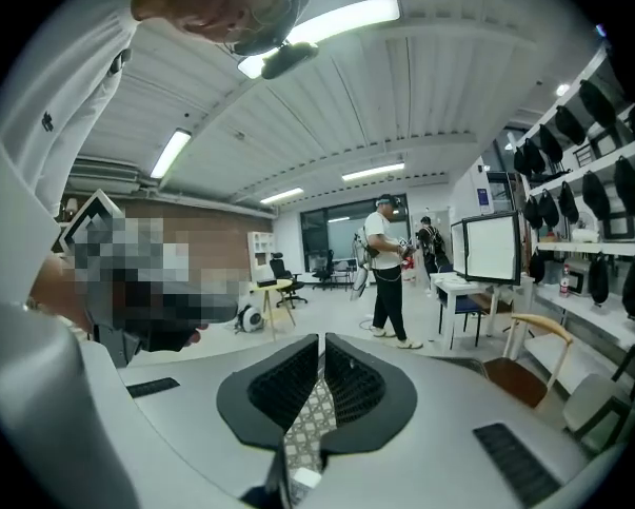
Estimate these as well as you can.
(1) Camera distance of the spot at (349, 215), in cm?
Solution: Roughly 471.7 cm
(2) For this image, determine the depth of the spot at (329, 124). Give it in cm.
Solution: Roughly 191.9 cm
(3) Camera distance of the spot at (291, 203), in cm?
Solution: Roughly 527.8 cm
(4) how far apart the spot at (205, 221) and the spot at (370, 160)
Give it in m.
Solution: Roughly 4.099 m
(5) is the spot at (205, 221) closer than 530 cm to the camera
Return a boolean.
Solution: True
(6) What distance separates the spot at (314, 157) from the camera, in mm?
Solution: Roughly 2746 mm
